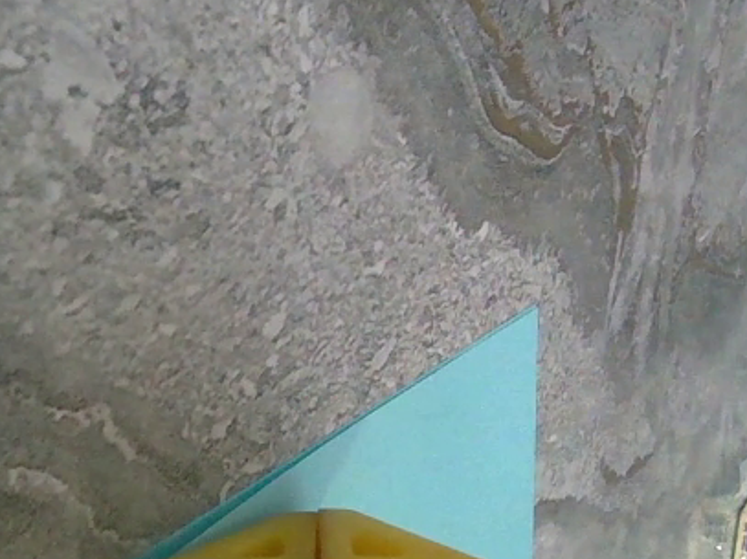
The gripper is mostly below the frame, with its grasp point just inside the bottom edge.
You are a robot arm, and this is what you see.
Question: I need to know whether the sheet @ (x=441, y=462) is less than 0.066 metres from the hand's fingertips.
Answer: Yes.

